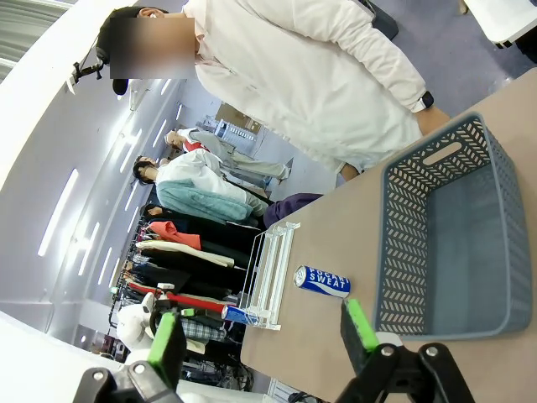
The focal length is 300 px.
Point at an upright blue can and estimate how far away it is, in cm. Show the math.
Pixel: (321, 280)
Opposite edges: (319, 293), (325, 272)
Span in the image = √((325 - 319)² + (293 - 272)²) = 22 px
True span ≈ 5.0 cm
Distance from the camera = focal length × true span / span in the image = 300 × 5.0 / 22 = 68.2 cm
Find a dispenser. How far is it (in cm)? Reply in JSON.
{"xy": [273, 268], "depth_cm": 112.9}
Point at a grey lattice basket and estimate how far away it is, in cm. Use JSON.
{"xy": [402, 253], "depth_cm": 47.6}
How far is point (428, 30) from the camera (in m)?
1.840
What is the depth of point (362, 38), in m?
0.547
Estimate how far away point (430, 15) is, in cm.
185.1
